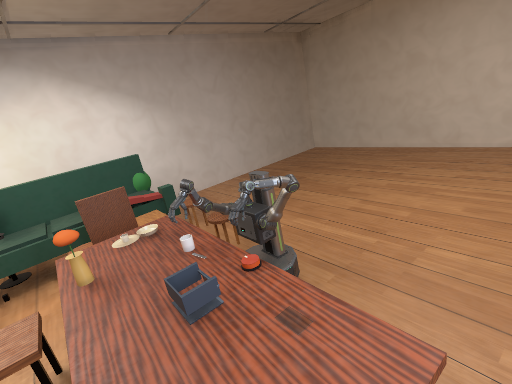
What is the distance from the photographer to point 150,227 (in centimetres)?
241.9

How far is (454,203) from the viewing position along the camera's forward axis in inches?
135.04

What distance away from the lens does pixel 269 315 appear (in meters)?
1.20

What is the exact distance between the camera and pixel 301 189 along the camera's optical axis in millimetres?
5055

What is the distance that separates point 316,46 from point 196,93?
3.67 metres

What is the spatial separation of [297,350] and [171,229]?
1.63m

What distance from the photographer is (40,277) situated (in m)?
3.72

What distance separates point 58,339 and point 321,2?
6564mm

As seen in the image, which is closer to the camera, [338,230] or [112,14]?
[338,230]

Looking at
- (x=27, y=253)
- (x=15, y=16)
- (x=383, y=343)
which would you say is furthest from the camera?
(x=15, y=16)

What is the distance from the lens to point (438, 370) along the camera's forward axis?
859 mm

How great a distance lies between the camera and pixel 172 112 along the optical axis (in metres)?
5.74

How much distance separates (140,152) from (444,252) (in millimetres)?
5147

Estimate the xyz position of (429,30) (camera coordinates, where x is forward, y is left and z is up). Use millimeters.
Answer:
(5365, -3384, 3150)

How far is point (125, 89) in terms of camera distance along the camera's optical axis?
5.14 metres

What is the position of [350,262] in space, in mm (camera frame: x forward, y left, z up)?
(2707, -930, -694)

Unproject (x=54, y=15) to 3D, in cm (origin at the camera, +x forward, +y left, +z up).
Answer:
(367.0, 268.9, 235.5)

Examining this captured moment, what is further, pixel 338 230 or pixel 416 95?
pixel 416 95

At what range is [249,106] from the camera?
22.626 feet

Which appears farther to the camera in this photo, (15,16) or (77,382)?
(15,16)

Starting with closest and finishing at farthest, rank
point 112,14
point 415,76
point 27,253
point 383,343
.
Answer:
point 383,343 < point 27,253 < point 112,14 < point 415,76

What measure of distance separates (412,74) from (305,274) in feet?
17.69

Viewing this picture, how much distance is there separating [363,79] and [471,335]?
246.79 inches
